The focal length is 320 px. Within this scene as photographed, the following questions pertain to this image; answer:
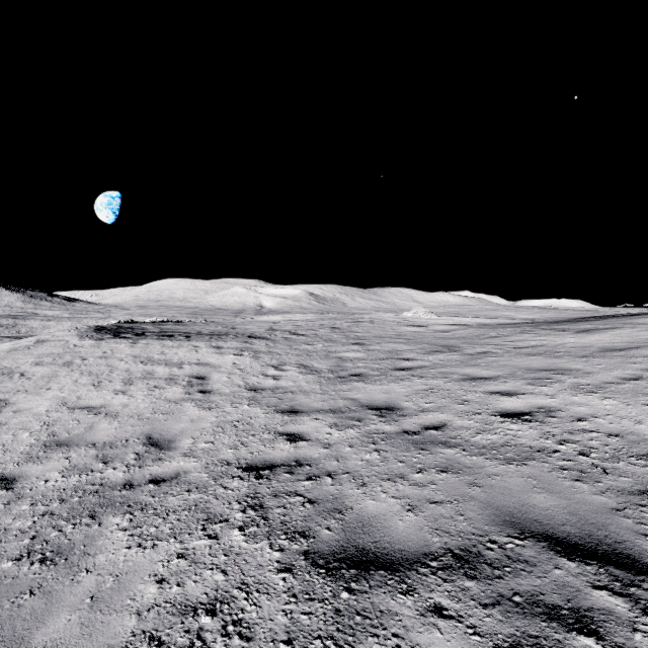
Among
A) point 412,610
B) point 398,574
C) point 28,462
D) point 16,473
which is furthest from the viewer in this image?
point 28,462

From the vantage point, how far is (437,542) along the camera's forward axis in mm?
2709

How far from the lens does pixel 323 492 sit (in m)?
3.68

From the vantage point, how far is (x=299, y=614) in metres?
2.18

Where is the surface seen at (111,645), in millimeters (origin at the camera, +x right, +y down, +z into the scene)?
(-1389, 2105, 2121)

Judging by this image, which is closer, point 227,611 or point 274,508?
point 227,611

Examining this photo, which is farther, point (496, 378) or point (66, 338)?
point (66, 338)

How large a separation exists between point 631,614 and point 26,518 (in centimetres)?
558

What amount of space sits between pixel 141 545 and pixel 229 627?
1.48 metres

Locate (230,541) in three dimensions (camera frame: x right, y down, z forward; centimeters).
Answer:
(-87, 201, 301)

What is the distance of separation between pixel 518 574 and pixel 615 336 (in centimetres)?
1039

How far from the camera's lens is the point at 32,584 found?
274cm

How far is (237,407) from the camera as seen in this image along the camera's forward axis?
7.09 metres

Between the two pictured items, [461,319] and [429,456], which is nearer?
[429,456]

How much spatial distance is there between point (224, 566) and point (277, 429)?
10.2 ft

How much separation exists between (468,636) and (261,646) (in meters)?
1.24

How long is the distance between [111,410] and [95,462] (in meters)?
2.62

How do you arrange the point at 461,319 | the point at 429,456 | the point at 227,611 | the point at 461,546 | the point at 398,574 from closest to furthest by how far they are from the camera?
the point at 227,611 < the point at 398,574 < the point at 461,546 < the point at 429,456 < the point at 461,319

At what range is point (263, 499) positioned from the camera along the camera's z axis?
366cm

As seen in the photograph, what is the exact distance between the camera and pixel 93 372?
10.6m

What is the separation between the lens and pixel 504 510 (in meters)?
3.03

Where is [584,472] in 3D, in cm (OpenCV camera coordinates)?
(292, 166, 363)

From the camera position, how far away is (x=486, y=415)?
5449mm
